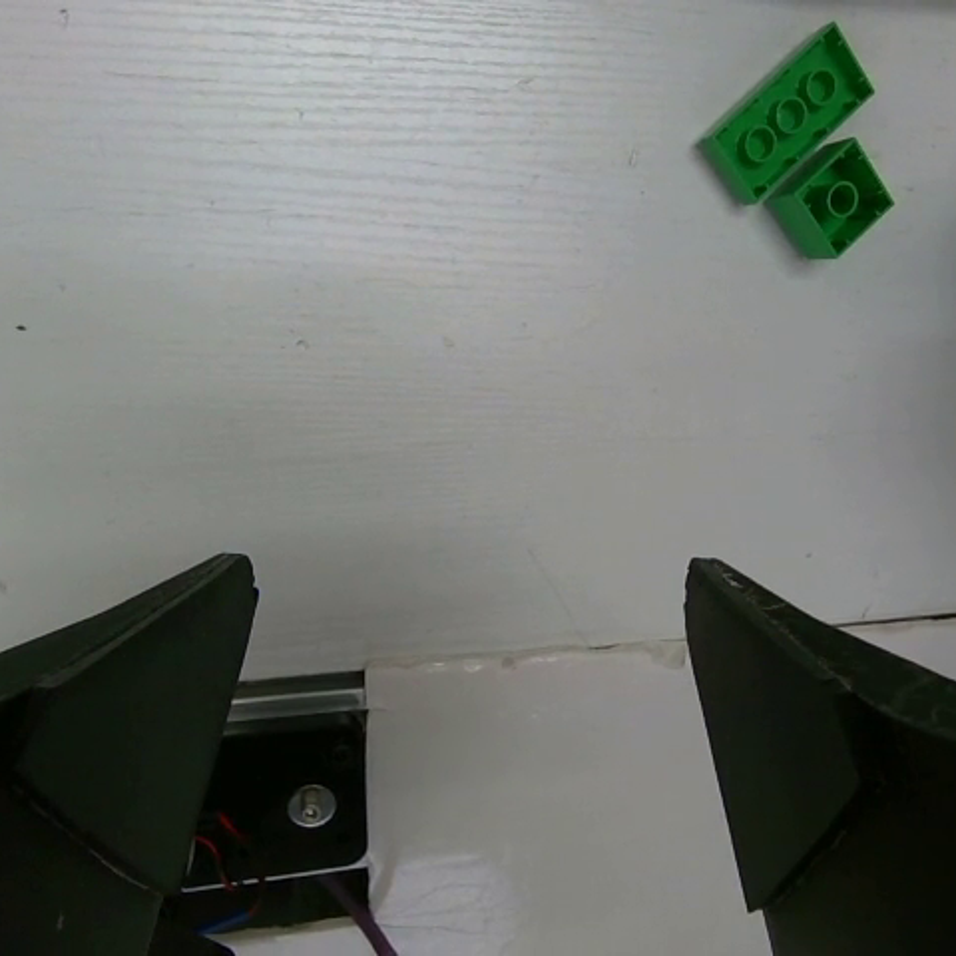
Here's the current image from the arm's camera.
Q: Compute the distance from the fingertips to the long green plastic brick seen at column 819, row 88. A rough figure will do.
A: 261 millimeters.
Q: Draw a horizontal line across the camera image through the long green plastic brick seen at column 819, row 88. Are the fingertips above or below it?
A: Below.
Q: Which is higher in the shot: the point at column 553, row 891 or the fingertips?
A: The fingertips.
